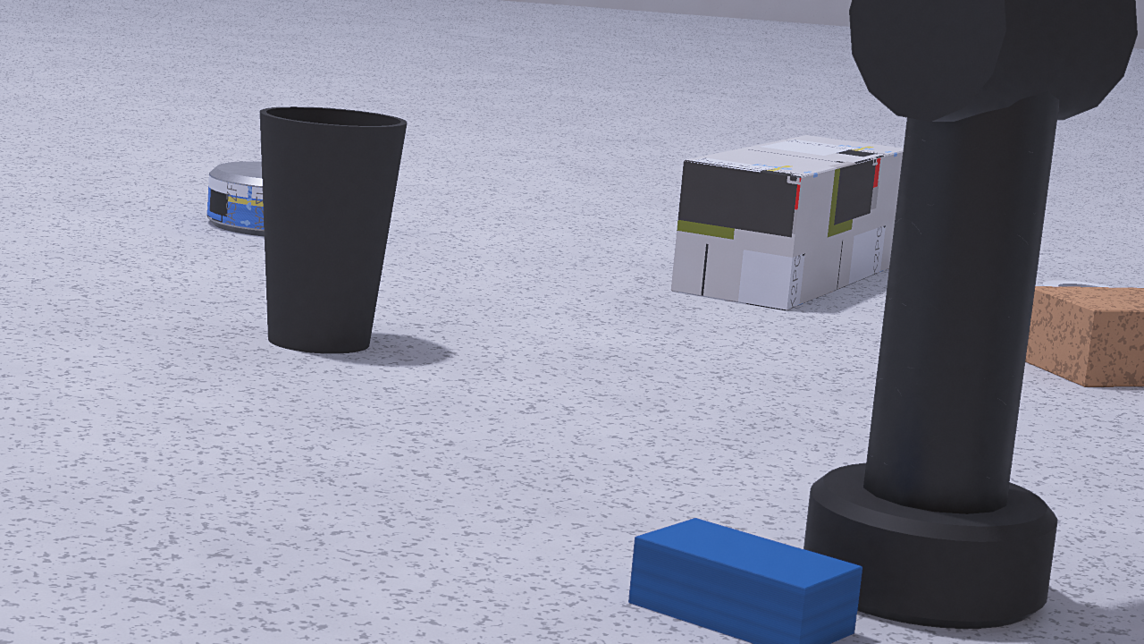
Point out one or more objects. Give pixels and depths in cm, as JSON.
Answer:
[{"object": "block", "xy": [744, 584], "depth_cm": 68.5}, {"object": "box", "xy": [785, 220], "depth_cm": 123.1}]

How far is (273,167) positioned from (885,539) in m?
0.411

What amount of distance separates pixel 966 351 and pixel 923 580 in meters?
0.075

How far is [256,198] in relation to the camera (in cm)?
132.0

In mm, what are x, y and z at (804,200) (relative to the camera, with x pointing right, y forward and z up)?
(131, 1236, 68)

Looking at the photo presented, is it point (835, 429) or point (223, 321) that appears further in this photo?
point (223, 321)

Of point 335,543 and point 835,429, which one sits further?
point 835,429

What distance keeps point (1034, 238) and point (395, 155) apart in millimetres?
389

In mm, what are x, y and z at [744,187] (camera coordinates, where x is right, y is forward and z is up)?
(97, 1239, 76)

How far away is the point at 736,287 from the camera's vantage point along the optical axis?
1.249m

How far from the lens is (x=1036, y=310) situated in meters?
1.147

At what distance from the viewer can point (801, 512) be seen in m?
0.837

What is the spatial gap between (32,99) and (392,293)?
0.814m

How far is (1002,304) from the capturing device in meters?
0.713

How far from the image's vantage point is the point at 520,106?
218.6 cm

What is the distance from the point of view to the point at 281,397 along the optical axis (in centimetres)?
94.2

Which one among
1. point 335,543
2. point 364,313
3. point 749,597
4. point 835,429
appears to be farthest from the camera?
point 364,313

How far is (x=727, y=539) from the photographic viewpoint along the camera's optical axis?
71.5cm
